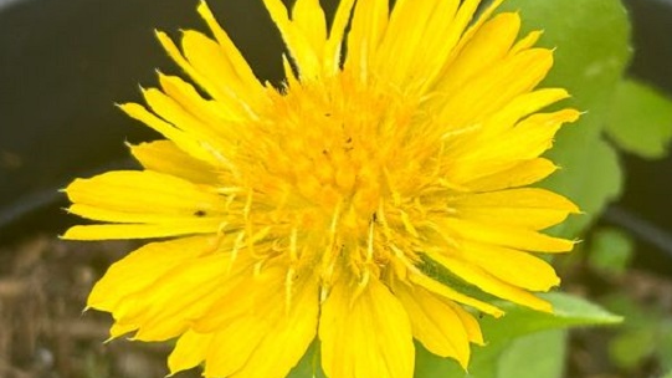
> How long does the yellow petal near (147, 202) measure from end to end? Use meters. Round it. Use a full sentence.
Tip to tip, the yellow petal near (147, 202) measures about 0.02 meters.
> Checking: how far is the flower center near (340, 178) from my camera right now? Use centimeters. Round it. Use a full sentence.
Relative to the camera, the flower center near (340, 178) sits at a depth of 25 centimeters.
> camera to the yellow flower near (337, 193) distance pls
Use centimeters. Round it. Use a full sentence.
Looking through the camera, the yellow flower near (337, 193) is about 25 centimeters away.
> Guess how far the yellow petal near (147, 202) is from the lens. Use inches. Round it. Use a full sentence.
The distance between the lens and the yellow petal near (147, 202) is 10 inches.
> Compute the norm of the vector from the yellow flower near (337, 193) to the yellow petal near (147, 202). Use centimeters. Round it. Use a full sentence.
In the real scene, the yellow flower near (337, 193) and the yellow petal near (147, 202) are separated by 2 centimeters, point to point.
